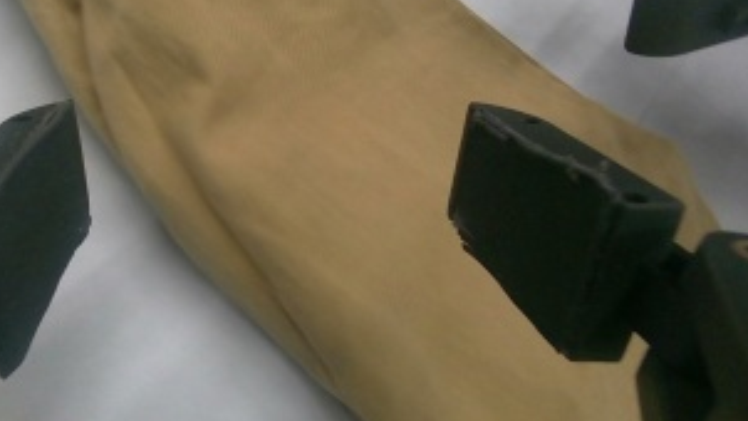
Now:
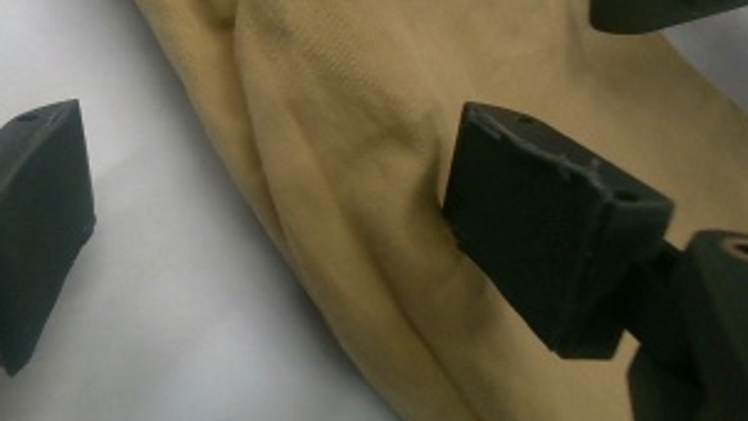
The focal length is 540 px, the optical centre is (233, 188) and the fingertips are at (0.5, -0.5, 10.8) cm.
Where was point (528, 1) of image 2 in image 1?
out of view
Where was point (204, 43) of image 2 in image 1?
[62, 20]
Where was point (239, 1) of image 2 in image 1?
out of view
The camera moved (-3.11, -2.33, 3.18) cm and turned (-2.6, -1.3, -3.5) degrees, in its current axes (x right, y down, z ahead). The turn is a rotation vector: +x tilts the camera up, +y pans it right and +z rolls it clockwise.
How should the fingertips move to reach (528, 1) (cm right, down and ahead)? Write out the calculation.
In image 1: out of view, so can't triangulate
Depth by eye ≈ 12.4 cm
Right of the camera ≈ 6.9 cm
Down from the camera ≈ -4.4 cm
From the fingertips = (right, down, depth) − fingertips = (6.9, -4.4, 12.4) − (0.5, -0.5, 10.8) = (6.4, -3.9, 1.6) cm
Would closing now pinch that exact spot? no
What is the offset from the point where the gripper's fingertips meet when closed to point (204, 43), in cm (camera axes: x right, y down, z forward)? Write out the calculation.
In image 1: (62, 20)
Lens distortion: small
Corrected for the turn = (62, 20) rotated by (2.6, 1.3, 3.5) degrees = (84, -16)
Shift in x = 84 − 204 = -120 px
Pixels from centre = 84 − 233 = -149 px
Depth = (focal length × move right − pixels from centre × move ahead) / shift = (540 × (-3.11) − (-149) × 3.18) / (-120) = (-1679.4 − (-473.82)) / (-120) = -1205.58 / (-120) = 10.0 cm
Right of the camera = (x − centre x) × depth / focal length = (204 − 233) × 10.0 / 540 = -0.5 cm
Down from the camera = (y − centre y) × depth / focal length = (43 − 188) × 10.0 / 540 = -2.7 cm
From the fingertips = (right, down, depth) − fingertips = (-0.5, -2.7, 10.0) − (0.5, -0.5, 10.8) = (-1.0, -2.2, -0.8) cm
Would closing now pinch that exact spot? no
